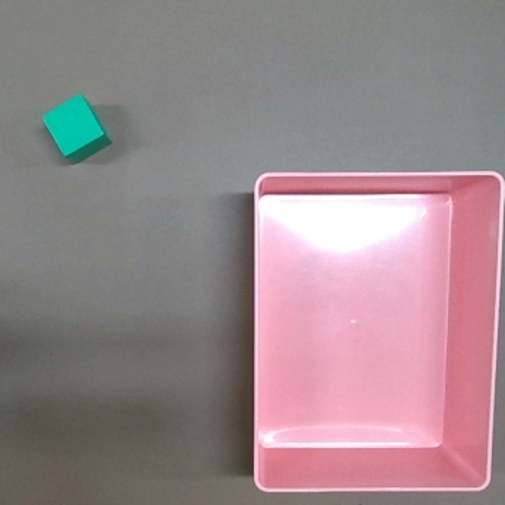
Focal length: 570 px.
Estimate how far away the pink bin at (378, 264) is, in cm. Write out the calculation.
True size ≈ 25.3 cm
Edges: (256, 331), (497, 332)
Apparent size = √((497 - 256)² + (332 - 331)²) = 241 px
Depth = focal length × true size / apparent size = 570 × 25.3 / 241 = 59.8 cm
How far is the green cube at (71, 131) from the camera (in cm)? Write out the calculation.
True size ≈ 4.9 cm
Edges: (56, 141), (96, 117)
Apparent size = √((96 - 56)² + (141 - 117)²) = 47 px
Depth = focal length × true size / apparent size = 570 × 4.9 / 47 = 59.4 cm
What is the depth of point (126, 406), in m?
0.677
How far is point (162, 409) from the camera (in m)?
0.676
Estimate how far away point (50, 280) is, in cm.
66.1
